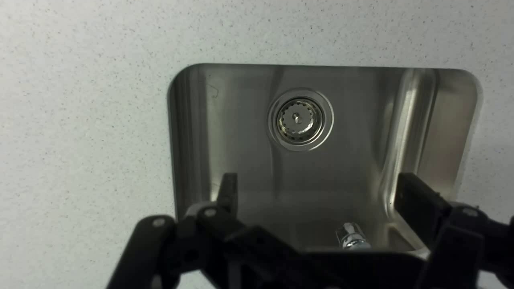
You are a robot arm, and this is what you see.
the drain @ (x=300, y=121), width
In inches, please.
4.5 inches
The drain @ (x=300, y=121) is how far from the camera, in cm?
53.7 centimeters
